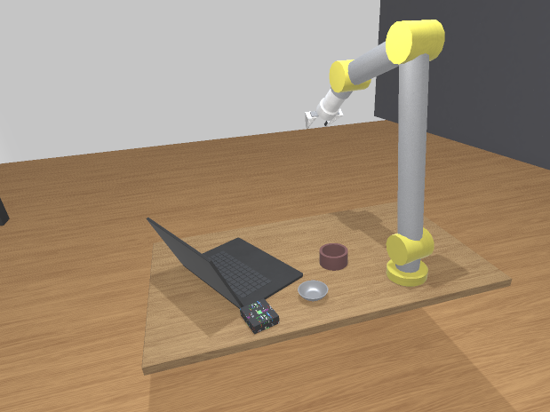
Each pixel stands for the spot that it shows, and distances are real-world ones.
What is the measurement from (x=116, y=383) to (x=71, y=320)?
58.8 cm

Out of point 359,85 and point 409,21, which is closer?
point 409,21

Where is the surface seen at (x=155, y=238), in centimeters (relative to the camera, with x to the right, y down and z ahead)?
(-88.2, 24.7, 280.9)

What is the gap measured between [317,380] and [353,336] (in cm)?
31.4

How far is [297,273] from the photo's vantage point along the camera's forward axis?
1160mm

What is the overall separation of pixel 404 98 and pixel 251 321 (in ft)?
2.252

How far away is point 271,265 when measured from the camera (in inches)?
47.72

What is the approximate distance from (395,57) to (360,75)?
0.198 m

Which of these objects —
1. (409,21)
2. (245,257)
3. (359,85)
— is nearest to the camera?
(409,21)

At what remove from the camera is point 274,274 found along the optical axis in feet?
3.808

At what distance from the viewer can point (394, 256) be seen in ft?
3.532

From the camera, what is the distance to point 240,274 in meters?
1.173

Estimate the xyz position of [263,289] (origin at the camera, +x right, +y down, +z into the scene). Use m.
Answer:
(-0.034, 0.249, 1.099)

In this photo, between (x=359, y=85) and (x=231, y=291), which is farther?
(x=359, y=85)

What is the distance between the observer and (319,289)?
42.62 inches

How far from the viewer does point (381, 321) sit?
183.1 cm

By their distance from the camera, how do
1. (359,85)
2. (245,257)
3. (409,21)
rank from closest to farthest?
(409,21)
(359,85)
(245,257)

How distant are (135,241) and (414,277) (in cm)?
223.8

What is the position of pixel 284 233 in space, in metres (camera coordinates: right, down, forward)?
(0.038, 0.107, 1.428)

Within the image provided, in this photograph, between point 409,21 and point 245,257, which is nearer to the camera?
point 409,21

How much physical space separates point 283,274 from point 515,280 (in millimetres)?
1636

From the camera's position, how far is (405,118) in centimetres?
94.3

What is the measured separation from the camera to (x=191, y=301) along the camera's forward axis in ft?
3.575
